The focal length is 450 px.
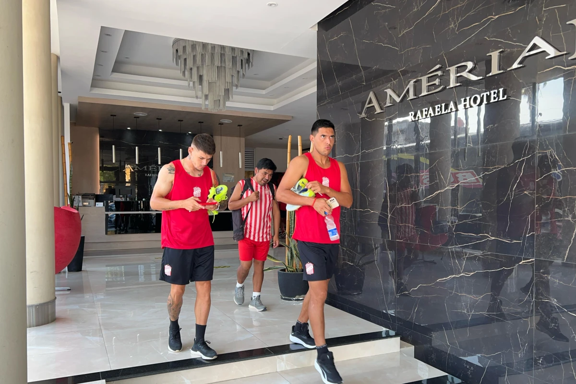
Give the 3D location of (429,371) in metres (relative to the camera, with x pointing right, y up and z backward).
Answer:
(1.05, -1.34, -3.34)

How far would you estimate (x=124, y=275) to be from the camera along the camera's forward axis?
6930 mm

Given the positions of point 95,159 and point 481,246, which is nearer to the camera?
point 481,246

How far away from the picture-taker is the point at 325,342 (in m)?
2.97

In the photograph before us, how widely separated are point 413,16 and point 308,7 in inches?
50.8

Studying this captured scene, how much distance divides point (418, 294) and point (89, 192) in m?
10.9

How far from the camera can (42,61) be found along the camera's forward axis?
13.3 ft

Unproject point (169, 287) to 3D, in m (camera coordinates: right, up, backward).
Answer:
(-1.53, -1.24, -5.80)

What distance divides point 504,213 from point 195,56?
566 cm

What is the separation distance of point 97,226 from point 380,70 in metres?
7.93

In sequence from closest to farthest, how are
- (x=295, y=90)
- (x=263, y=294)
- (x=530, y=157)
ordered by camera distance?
(x=530, y=157), (x=263, y=294), (x=295, y=90)

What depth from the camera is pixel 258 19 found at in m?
4.96

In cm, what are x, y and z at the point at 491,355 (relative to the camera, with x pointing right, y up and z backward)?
(135, -109, -298)

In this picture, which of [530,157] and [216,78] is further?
[216,78]

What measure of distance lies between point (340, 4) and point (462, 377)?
3605 millimetres

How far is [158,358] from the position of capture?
3.14m

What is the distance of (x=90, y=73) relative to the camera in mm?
7621

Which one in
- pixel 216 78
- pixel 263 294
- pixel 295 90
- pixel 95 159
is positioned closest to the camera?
pixel 263 294

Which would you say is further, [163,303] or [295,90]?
[295,90]

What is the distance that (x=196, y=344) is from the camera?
3215 mm

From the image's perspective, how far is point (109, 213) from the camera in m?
10.3

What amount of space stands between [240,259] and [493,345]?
247 centimetres

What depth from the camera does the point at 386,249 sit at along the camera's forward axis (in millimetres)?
4059
